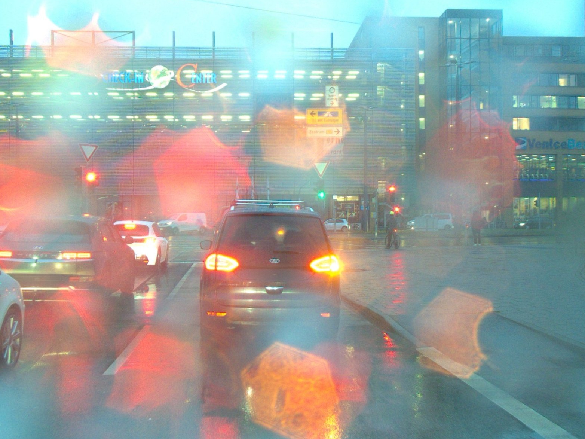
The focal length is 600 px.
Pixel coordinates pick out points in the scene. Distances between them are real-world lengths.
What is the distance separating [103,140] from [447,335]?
2017cm

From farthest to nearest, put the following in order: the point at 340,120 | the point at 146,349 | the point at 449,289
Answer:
the point at 340,120 > the point at 449,289 > the point at 146,349

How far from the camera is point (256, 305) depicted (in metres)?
7.06

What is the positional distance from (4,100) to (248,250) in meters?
81.9

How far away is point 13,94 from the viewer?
3107 inches

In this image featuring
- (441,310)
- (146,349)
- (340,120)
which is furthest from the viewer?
(340,120)

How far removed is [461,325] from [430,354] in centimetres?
182

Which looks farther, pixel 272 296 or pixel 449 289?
pixel 449 289

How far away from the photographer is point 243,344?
7015mm

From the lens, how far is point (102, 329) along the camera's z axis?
29.1 feet

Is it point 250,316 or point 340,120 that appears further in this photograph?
point 340,120

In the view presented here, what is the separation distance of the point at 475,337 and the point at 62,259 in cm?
620

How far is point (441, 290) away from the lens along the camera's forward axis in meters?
12.2

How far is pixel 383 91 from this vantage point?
26.5 m

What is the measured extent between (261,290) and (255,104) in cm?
2036

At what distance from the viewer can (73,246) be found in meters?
9.37

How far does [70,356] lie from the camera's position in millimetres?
9158

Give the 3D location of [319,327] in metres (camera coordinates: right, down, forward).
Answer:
(0.32, 1.22, 7.18)

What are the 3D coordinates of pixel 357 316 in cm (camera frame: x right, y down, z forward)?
(77, 111, 726)

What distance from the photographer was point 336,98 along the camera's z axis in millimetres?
26836

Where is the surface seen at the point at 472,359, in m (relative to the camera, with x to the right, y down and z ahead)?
(2.08, 1.54, 7.01)

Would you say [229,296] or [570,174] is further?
[570,174]

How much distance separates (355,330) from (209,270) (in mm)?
1853
